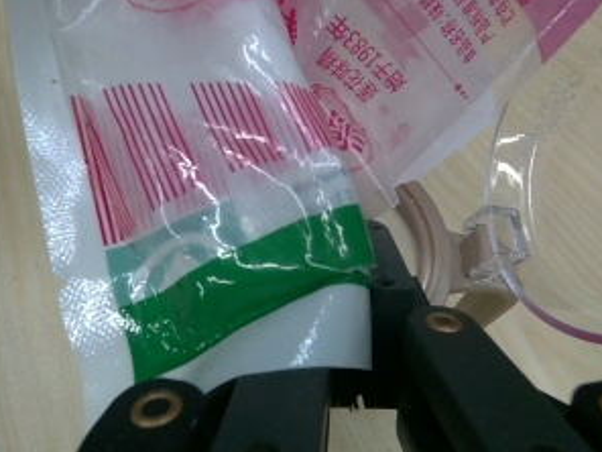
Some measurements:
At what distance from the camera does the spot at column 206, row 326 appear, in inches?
Around 3.0 in

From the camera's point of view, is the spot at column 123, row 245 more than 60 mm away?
Yes

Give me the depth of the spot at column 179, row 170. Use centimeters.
Around 8.1 cm

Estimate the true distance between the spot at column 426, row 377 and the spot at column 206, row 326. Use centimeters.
Around 3.7 cm

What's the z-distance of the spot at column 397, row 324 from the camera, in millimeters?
Around 79 mm

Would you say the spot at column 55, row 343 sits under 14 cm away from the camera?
No

